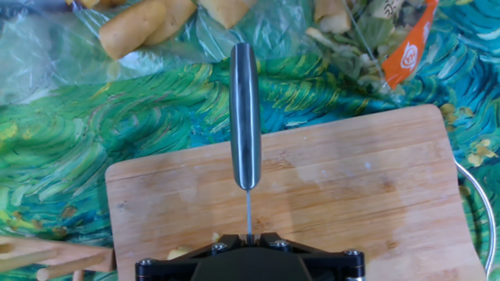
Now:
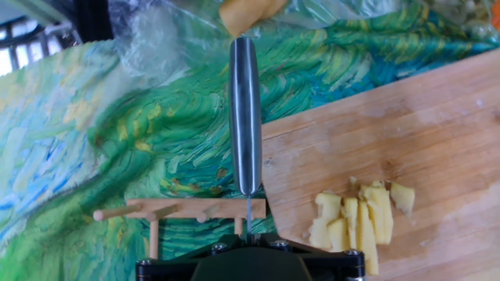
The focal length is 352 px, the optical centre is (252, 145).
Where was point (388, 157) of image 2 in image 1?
[259, 214]
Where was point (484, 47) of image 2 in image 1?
[383, 105]
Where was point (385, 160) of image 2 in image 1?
[255, 217]
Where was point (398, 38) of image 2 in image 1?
[288, 85]
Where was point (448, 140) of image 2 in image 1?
[329, 204]
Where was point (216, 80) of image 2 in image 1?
[85, 103]
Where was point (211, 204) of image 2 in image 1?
[46, 249]
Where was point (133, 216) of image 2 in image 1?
out of view
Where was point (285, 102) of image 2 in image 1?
[160, 138]
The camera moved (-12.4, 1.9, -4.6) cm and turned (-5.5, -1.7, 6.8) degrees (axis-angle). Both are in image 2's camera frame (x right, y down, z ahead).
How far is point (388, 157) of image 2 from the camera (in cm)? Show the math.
In image 1: (259, 214)
Lens distortion: small
Without the rotation = (259, 214) rotated by (5.5, 1.7, -6.8) degrees = (275, 178)
Parallax in x = 275 - 388 = -113 px
Pixels from centre = 275 - 252 = 23 px
Depth = (focal length * move right - pixels from centre * move ahead) / parallax = (352 * (-12.4) - 23 * (-4.6)) / (-113) = (-4364.8 - (-105.8)) / (-113) = -4259 / (-113) = 37.7 cm
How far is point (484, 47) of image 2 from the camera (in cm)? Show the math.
In image 1: (383, 105)
Lens distortion: small
Without the rotation = (383, 105) rotated by (5.5, 1.7, -6.8) degrees = (390, 53)
Parallax in x = 390 - 484 = -94 px
Pixels from centre = 390 - 252 = 138 px
Depth = (focal length * move right - pixels from centre * move ahead) / parallax = (352 * (-12.4) - 138 * (-4.6)) / (-94) = (-4364.8 - (-634.8)) / (-94) = -3730 / (-94) = 39.7 cm
